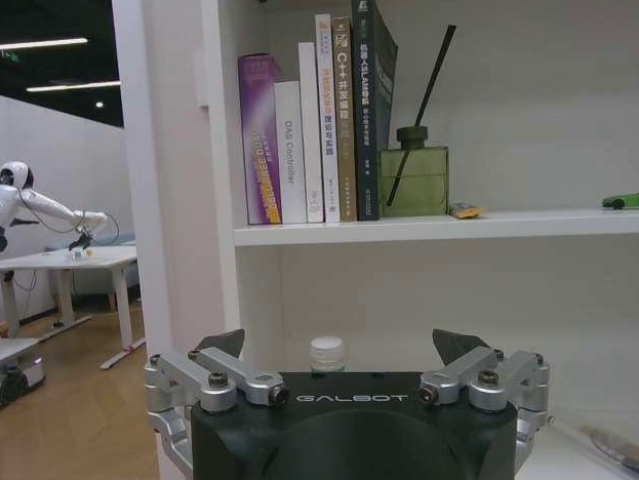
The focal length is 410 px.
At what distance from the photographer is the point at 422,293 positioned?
0.668 meters

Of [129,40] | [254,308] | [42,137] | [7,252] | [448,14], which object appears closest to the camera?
[254,308]

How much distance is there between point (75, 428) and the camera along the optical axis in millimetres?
1982

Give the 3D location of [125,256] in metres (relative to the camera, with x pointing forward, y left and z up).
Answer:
(2.896, 1.401, -0.123)

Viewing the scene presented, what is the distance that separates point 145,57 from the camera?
0.668 m

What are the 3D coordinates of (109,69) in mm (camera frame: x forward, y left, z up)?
(5244, 2748, 2234)

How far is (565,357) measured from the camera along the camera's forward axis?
657mm

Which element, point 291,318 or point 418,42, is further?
point 291,318

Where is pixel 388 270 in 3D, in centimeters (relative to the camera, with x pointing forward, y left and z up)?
(66.8, -11.4, -5.0)

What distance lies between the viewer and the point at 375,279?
2.206 feet

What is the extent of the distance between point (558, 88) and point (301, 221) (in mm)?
453

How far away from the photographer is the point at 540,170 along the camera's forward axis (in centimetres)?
62.8

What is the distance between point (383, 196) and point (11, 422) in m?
2.502

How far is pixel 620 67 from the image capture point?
59.8 centimetres

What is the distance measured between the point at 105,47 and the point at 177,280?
5.746 meters

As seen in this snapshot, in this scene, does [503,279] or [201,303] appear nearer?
[503,279]

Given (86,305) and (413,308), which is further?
(86,305)

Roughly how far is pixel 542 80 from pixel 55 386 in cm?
291.3

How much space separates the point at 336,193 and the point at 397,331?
0.312m

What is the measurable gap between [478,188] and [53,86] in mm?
5983

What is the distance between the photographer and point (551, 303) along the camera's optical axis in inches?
25.52

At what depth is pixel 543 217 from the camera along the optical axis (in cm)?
43.3

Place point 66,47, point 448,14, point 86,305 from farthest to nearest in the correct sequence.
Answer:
point 66,47 > point 86,305 > point 448,14
